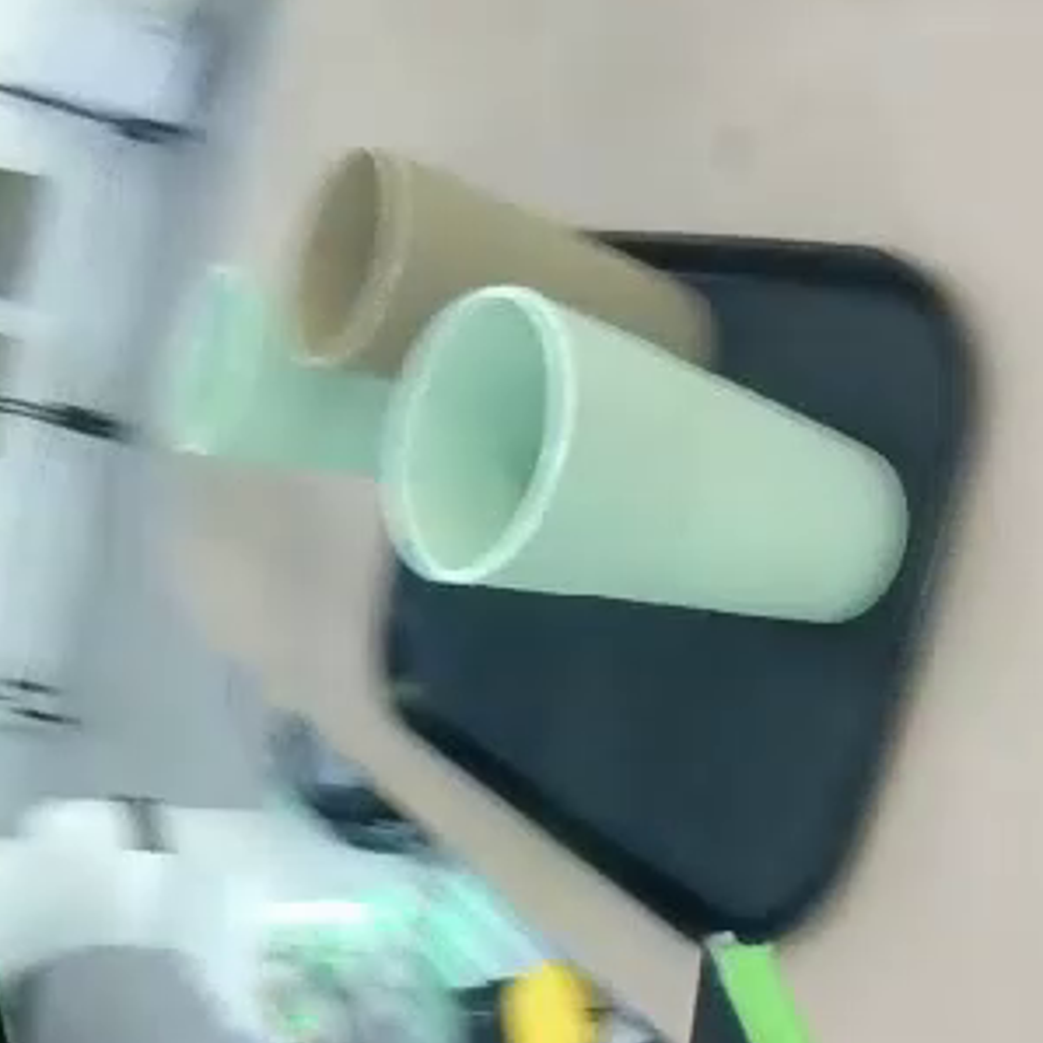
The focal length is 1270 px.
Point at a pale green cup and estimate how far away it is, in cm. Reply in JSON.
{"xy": [565, 456], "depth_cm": 32.6}
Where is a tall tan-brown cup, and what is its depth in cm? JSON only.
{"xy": [400, 236], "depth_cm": 42.0}
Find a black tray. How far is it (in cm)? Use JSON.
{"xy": [694, 750], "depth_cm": 48.4}
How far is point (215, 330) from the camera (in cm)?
57.7
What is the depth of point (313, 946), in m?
0.932
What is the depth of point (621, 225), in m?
0.567
